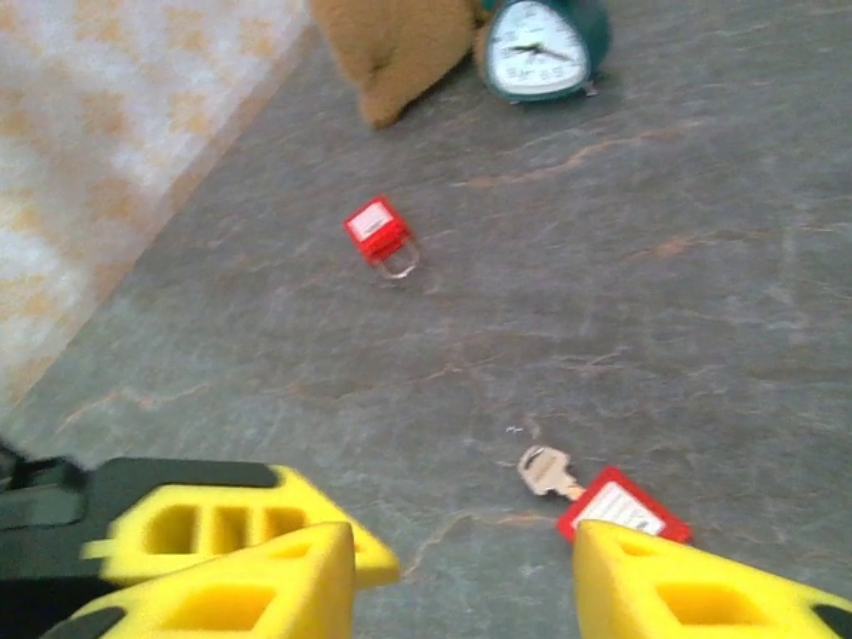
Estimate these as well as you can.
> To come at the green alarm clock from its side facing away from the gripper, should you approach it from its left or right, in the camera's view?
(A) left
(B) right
(B) right
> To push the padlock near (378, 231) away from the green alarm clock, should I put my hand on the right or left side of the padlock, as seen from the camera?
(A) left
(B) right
(B) right
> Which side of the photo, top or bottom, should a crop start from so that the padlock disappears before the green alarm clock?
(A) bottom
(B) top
(A) bottom
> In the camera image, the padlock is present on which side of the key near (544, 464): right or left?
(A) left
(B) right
(A) left
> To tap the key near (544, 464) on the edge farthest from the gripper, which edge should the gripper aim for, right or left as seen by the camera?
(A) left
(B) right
(B) right
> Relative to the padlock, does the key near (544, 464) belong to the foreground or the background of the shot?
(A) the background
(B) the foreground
(B) the foreground
